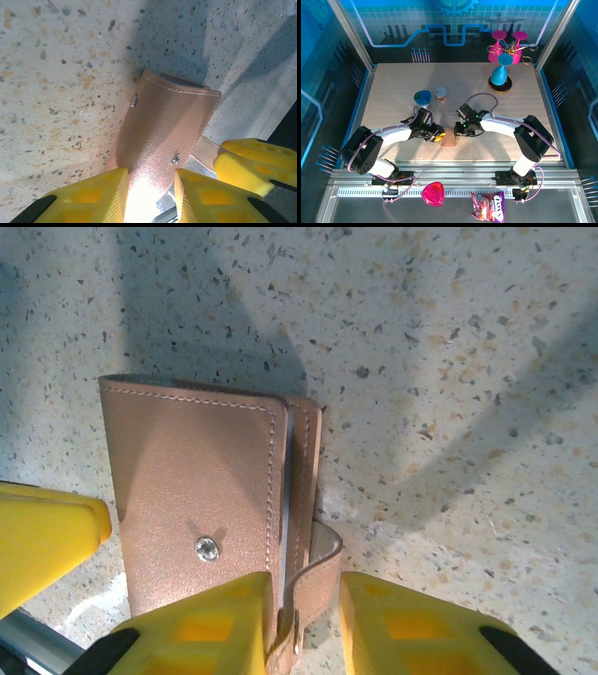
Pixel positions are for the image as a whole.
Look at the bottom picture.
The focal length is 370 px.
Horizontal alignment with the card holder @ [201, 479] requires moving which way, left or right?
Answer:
left
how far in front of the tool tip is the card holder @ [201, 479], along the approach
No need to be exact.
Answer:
approx. 3 centimeters
